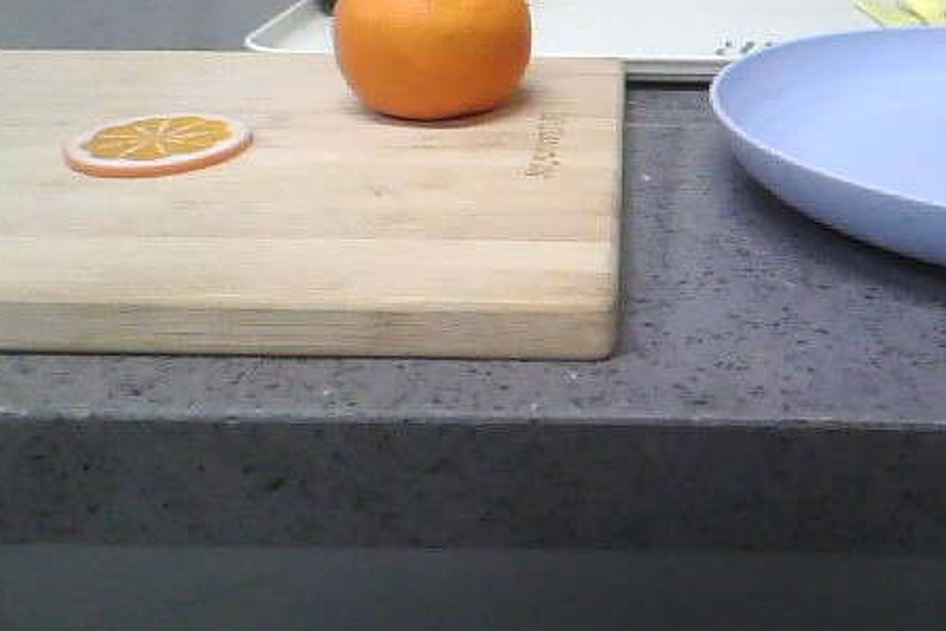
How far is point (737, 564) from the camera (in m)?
0.283
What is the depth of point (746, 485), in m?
0.248
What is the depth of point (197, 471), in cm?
24.9
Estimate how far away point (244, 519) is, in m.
0.255
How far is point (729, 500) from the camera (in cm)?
25.0
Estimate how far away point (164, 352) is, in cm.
26.4
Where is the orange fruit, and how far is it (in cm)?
(422, 34), 36.2 cm
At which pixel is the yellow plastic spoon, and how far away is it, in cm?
(928, 7), 60.2 cm
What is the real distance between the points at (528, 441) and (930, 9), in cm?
45.0
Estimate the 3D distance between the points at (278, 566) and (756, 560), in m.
0.130
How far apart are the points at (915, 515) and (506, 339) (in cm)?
10.8
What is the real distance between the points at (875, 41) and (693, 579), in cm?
26.6
